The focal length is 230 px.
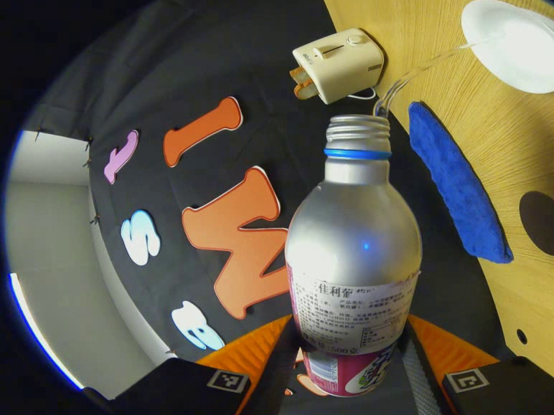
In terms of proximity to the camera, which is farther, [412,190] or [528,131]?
[412,190]

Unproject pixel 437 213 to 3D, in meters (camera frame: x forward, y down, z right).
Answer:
(0.420, 0.009, 0.353)

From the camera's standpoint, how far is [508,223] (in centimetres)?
20.4

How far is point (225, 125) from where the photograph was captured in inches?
24.58

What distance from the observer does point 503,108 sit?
0.418 feet

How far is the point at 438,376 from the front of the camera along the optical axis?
4.8 centimetres

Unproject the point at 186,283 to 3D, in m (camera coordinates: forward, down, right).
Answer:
(0.688, 0.269, -0.316)

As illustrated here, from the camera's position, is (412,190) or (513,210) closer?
(513,210)

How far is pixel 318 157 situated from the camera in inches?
22.56

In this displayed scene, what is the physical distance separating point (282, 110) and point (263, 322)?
666 mm

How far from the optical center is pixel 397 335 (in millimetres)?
85

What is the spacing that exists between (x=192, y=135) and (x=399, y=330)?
733 millimetres

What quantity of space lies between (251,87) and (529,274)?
79.5 cm

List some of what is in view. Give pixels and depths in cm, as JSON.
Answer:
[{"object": "blue cloth", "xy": [458, 181], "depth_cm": 28.7}]

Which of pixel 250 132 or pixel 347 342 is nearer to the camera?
pixel 347 342

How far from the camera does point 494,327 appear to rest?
1.013ft

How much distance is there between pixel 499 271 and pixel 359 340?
44.8cm

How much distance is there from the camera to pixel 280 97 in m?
0.571
